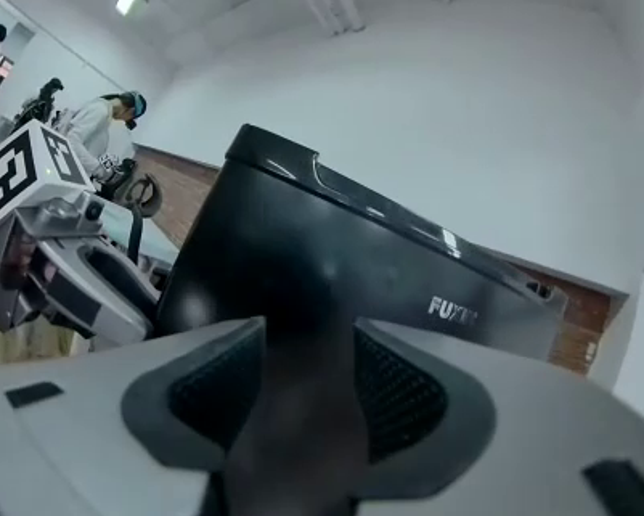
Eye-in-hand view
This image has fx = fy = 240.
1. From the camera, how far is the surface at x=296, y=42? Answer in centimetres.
Around 162.6 cm.
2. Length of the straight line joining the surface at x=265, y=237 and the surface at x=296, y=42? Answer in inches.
Around 95.1 in.
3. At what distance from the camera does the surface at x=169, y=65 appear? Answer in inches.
Around 124.1 in.
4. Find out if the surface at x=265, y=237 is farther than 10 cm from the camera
Yes.
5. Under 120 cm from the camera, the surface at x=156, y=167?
No.
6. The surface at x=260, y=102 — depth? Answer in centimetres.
Around 161.9 cm.
